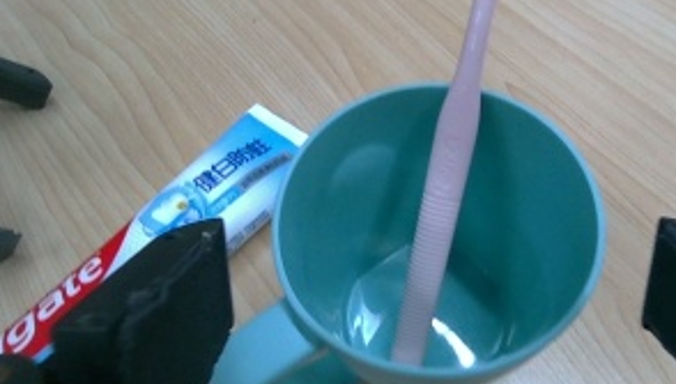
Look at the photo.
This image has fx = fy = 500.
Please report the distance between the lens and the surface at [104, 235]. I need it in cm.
About 26.0 cm
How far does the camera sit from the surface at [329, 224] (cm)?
About 17.2 cm
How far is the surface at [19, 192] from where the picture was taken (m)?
About 0.280 m
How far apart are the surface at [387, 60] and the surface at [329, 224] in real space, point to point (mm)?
About 155 mm
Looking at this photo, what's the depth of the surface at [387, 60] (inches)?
About 11.6 in
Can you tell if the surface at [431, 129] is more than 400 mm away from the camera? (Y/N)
N
